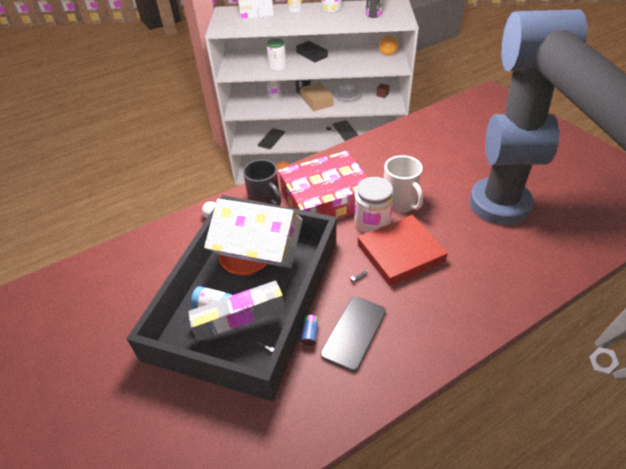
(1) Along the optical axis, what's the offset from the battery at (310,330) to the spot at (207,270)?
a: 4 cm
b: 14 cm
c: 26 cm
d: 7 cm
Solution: b: 14 cm
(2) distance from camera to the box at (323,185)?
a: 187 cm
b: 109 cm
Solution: b: 109 cm
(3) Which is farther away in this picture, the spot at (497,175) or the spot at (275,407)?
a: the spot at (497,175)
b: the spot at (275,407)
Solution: a: the spot at (497,175)
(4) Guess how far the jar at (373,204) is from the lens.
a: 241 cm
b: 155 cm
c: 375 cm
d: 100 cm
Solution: d: 100 cm
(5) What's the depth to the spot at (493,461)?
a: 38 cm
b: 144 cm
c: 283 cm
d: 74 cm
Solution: b: 144 cm
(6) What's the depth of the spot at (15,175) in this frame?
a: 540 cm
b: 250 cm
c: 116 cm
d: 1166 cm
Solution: b: 250 cm
